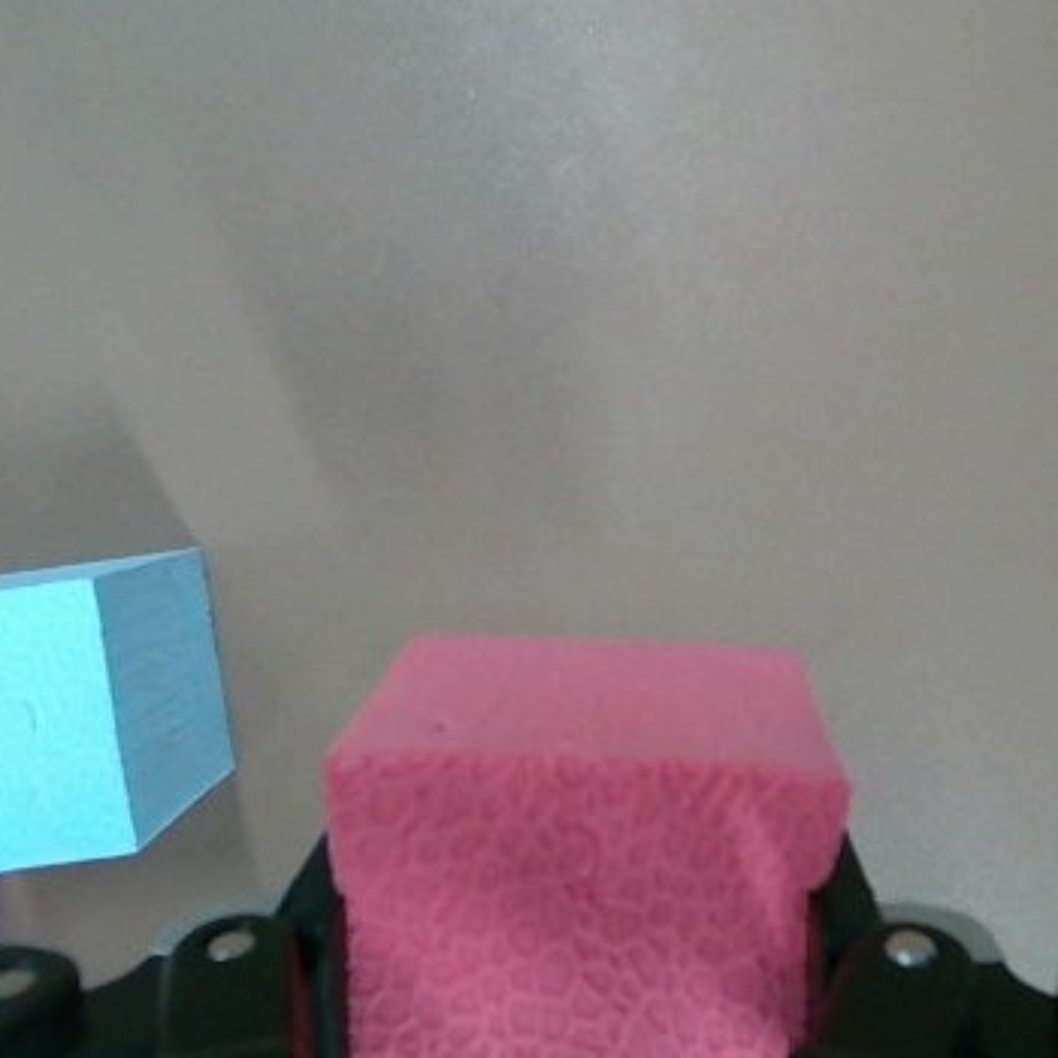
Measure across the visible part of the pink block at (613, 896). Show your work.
True size ≈ 5.0 cm
Endpoints: (346, 896), (805, 896)
Apparent size = 805 - 346 = 459 px
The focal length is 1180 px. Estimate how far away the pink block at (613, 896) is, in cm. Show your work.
Distance from the camera = focal length · true size / apparent size = 1180 · 5.0 / 459 = 12.9 cm
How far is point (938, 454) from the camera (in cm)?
30.7
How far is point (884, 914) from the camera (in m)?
0.125
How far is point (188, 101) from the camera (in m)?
0.300
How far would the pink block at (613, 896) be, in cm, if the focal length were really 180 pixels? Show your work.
Distance from the camera = focal length · true size / apparent size = 180 · 5.0 / 459 = 2.0 cm
